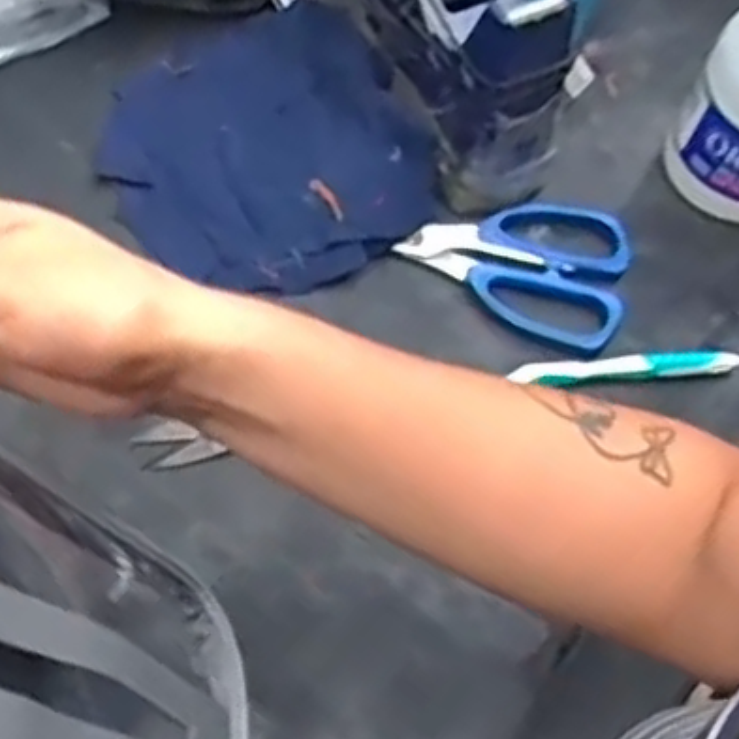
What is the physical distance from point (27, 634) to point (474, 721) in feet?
0.791

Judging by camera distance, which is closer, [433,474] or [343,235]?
[433,474]

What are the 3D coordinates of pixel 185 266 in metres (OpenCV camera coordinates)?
(-0.093, -0.052, 0.577)

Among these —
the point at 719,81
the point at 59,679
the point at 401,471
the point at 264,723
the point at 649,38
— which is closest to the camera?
the point at 59,679

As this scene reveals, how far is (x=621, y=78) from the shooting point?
0.670m

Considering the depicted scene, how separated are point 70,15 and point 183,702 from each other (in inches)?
16.60

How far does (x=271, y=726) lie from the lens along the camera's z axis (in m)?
0.477

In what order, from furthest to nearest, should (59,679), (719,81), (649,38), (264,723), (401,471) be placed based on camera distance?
(649,38)
(719,81)
(264,723)
(401,471)
(59,679)

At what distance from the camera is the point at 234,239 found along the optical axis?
58.0 centimetres

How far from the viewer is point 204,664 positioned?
38.4 cm

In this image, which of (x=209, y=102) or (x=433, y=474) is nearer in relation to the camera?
(x=433, y=474)

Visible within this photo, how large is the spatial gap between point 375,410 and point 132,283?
89 millimetres

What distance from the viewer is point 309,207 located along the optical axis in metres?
0.583

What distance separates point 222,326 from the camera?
1.084ft

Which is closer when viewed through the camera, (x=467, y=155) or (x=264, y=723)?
(x=264, y=723)

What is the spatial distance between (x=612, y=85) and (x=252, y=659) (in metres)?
0.386

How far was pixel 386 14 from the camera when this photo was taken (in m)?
0.587

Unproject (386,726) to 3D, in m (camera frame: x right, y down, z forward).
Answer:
(0.007, 0.150, 0.481)

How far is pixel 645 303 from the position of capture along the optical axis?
0.598 m

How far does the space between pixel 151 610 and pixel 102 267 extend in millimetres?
126

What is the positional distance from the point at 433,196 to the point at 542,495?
0.262 m

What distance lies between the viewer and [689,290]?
1.978 feet

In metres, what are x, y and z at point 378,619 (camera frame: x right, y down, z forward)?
(0.004, 0.110, 0.504)
